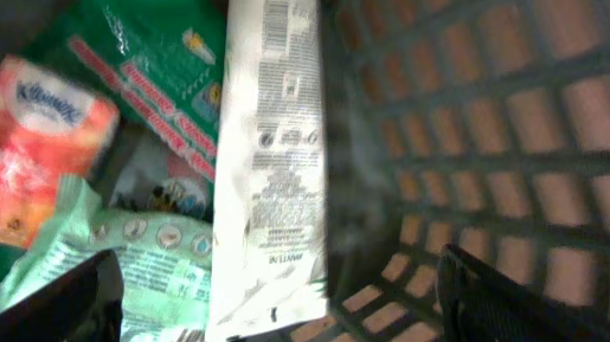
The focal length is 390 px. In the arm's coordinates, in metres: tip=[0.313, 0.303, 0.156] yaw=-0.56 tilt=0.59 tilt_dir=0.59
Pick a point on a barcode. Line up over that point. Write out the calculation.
Barcode: at (276, 6)
Spot straight below the gripper: (228, 217)
Error right in the image ~ 0.023 m
Error up in the image ~ 0.106 m
Image right, in the arm's axes = (cos(yaw), sin(yaw)) = (cos(-0.56), sin(-0.56)) = (0.847, -0.531)
Image up, in the arm's axes = (-sin(yaw), cos(yaw)) = (0.531, 0.847)
Move = error right * image right + error up * image up = 0.023 * (0.847, -0.531) + 0.106 * (0.531, 0.847) = (0.076, 0.078) m
Target = tip + move = (0.313, 0.303) + (0.076, 0.078) = (0.389, 0.381) m
Length of the move = sqrt(0.076**2 + 0.078**2) = 0.109 m
Lined up to begin with (within 0.02 m)? 0.109 >= 0.02, so no
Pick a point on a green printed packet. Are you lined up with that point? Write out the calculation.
Green printed packet: at (160, 243)
Spot straight below the gripper: (228, 217)
Error right in the image ~ -0.031 m
Error up in the image ~ -0.014 m
Image right, in the arm's axes = (cos(yaw), sin(yaw)) = (cos(-0.56), sin(-0.56)) = (0.847, -0.531)
Image up, in the arm's axes = (-sin(yaw), cos(yaw)) = (0.531, 0.847)
Move = error right * image right + error up * image up = -0.031 * (0.847, -0.531) + (-0.014) * (0.531, 0.847) = (-0.034, 0.005) m
Target = tip + move = (0.313, 0.303) + (-0.034, 0.005) = (0.279, 0.308) m
Length of the move = sqrt((-0.034)**2 + 0.005**2) = 0.034 m
Lined up (within 0.02 m)? 0.034 >= 0.02, so no
